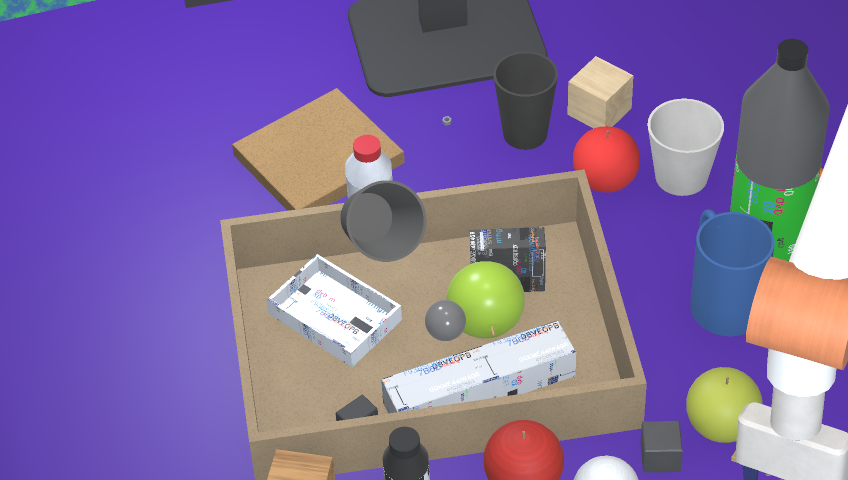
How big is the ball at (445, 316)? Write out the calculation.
Actual size ≈ 4.1 cm
Endpoints: (445, 300), (445, 340)
Size in the image = 340 - 300 = 40 px
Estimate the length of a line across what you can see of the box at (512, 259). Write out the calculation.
Actual size ≈ 8.0 cm
Endpoints: (470, 259), (545, 259)
Size in the image = 545 - 470 = 75 px
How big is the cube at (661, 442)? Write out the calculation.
Actual size ≈ 5.0 cm
Endpoints: (661, 421), (661, 471)
Size in the image = 471 - 421 = 50 px
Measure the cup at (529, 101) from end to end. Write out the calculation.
Actual size ≈ 10.9 cm
Endpoints: (522, 52), (537, 146)
Size in the image = sqrt((537 - 522)^2 + (146 - 52)^2) = 95 px
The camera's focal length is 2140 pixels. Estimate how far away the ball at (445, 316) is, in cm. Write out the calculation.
Distance from the camera = focal length * actual size / size in the image = 2140 * 4.1 / 40 = 219.3 cm
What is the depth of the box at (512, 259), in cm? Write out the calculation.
Distance from the camera = focal length * actual size / size in the image = 2140 * 8.0 / 75 = 228.3 cm
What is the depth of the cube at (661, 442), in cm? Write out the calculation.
Distance from the camera = focal length * actual size / size in the image = 2140 * 5.0 / 50 = 214.0 cm
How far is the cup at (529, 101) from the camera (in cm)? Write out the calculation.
Distance from the camera = focal length * actual size / size in the image = 2140 * 10.9 / 95 = 245.5 cm
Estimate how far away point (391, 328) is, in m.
2.291
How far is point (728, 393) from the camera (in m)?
2.138
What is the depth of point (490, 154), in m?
2.464
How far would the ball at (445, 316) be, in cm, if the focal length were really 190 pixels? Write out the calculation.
Distance from the camera = focal length * actual size / size in the image = 190 * 4.1 / 40 = 19.5 cm
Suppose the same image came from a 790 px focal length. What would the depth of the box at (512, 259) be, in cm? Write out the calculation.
Distance from the camera = focal length * actual size / size in the image = 790 * 8.0 / 75 = 84.3 cm
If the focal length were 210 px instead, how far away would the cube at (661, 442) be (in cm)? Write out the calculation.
Distance from the camera = focal length * actual size / size in the image = 210 * 5.0 / 50 = 21.0 cm
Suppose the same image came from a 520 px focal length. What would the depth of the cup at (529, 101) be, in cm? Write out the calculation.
Distance from the camera = focal length * actual size / size in the image = 520 * 10.9 / 95 = 59.7 cm
